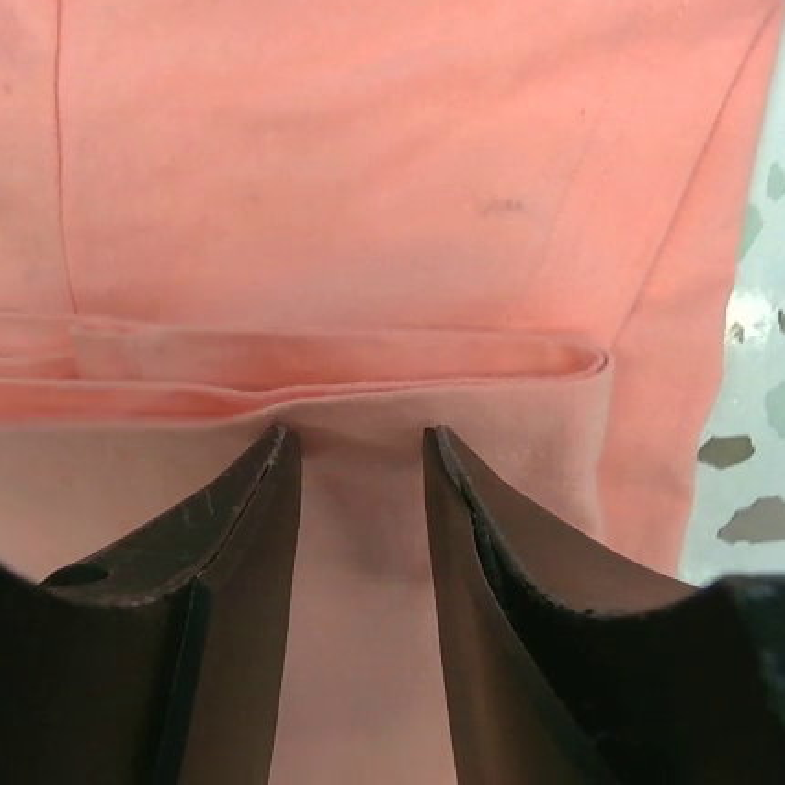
> Where does the salmon-pink cloth t-shirt located at (x=186, y=177) sit, left or right, with respect to the gripper?
left
> In gripper-forward terms, how far away is the salmon-pink cloth t-shirt located at (x=186, y=177) from the tips (cm)?
~6.6 centimetres
